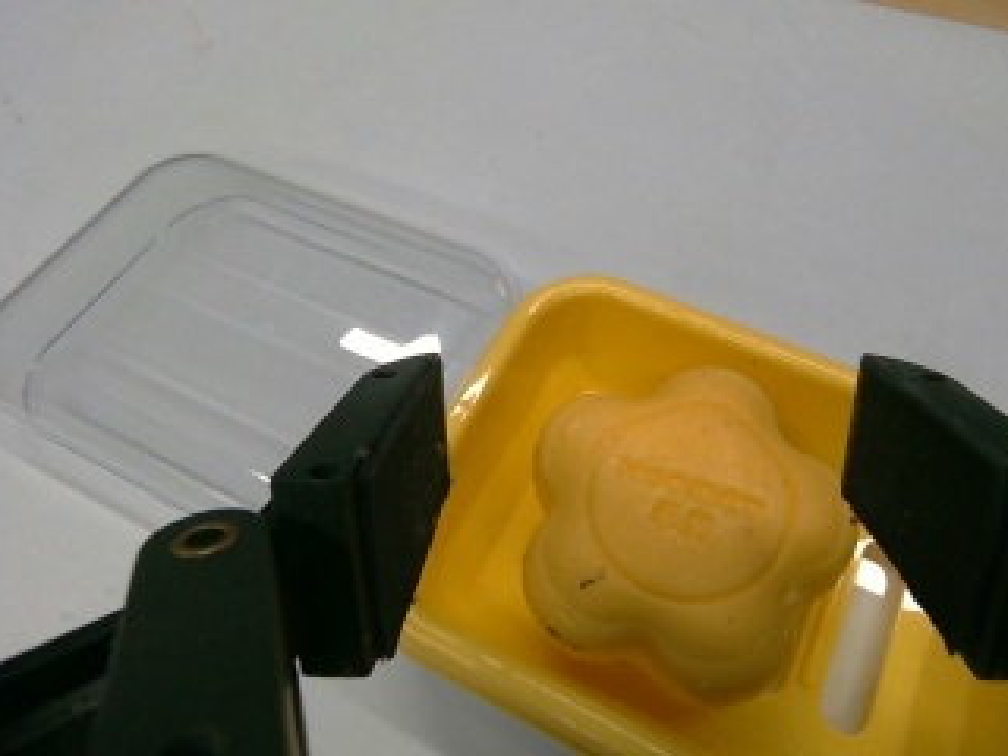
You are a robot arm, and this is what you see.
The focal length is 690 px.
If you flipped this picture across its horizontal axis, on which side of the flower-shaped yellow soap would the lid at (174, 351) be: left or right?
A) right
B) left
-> B
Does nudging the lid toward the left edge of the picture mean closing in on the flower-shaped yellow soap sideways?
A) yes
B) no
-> B
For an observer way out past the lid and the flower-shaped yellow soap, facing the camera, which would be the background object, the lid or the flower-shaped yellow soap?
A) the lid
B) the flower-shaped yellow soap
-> B
